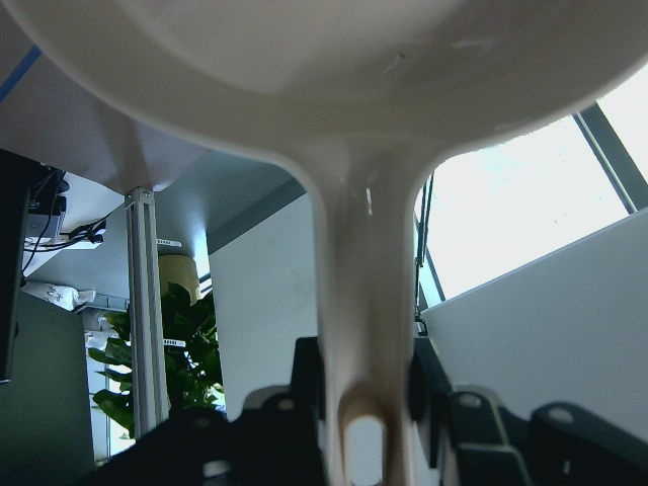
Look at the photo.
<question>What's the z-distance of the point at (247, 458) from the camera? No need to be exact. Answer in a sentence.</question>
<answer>The distance from the camera to the point at (247, 458) is 98 mm.</answer>
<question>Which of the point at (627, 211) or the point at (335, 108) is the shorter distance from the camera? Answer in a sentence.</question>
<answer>Weighing the point at (627, 211) against the point at (335, 108) for camera distance, the nearer is the point at (335, 108).</answer>
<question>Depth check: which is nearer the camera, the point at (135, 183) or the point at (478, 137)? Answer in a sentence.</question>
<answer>Out of the point at (135, 183) and the point at (478, 137), closest to the camera is the point at (478, 137).</answer>
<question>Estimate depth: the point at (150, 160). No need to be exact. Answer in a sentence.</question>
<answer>The range from the camera to the point at (150, 160) is 654 mm.</answer>
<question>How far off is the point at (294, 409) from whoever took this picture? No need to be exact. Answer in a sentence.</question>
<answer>From the lens, the point at (294, 409) is about 105 mm away.</answer>
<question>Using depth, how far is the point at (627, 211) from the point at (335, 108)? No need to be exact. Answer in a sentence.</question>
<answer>The distance separating the point at (627, 211) and the point at (335, 108) is roughly 1602 mm.</answer>
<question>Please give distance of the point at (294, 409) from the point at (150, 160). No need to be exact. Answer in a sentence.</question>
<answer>The 3D distance between the point at (294, 409) and the point at (150, 160) comes to 619 mm.</answer>
